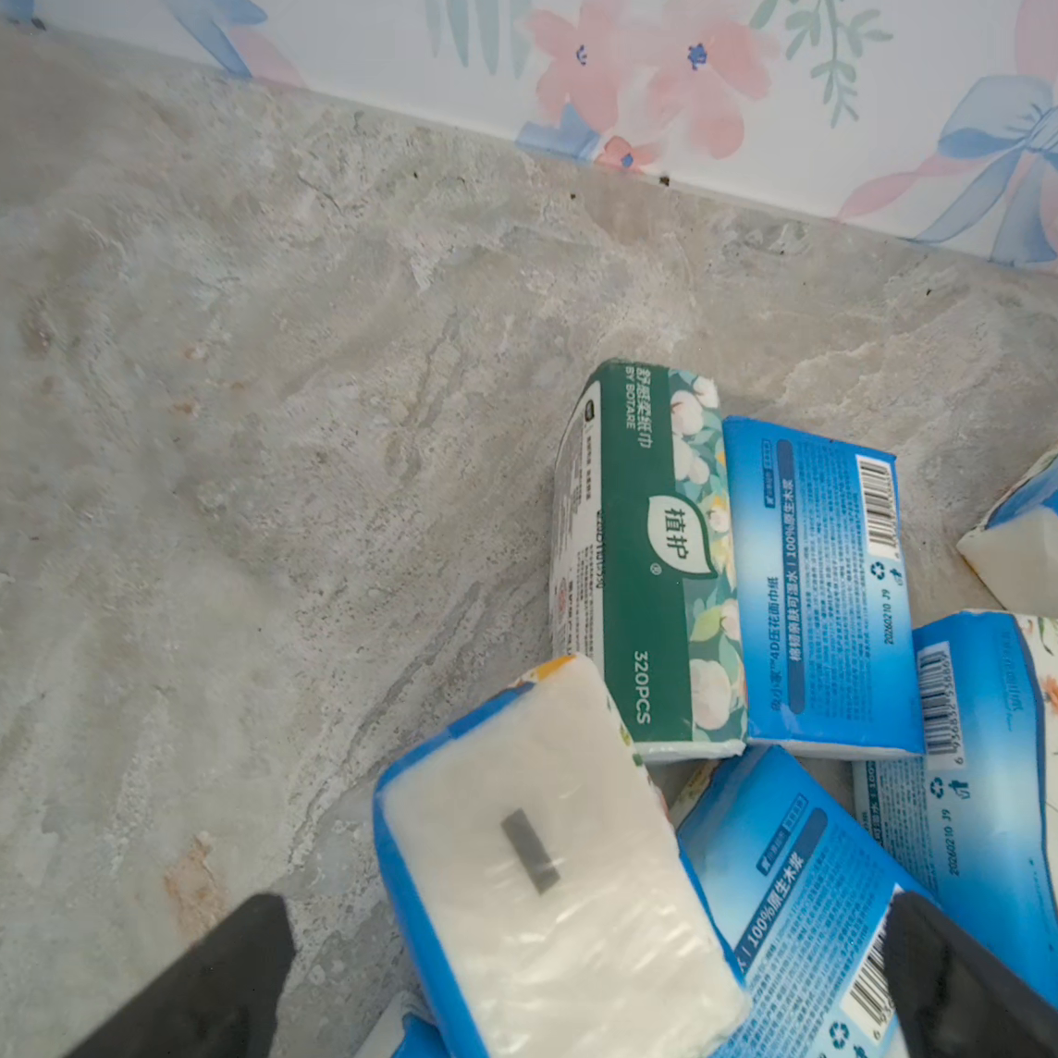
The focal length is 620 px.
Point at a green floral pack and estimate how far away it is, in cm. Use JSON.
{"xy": [659, 556], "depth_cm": 22.1}
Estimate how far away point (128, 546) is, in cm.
26.5
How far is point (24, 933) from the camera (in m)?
0.221
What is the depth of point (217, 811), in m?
0.245
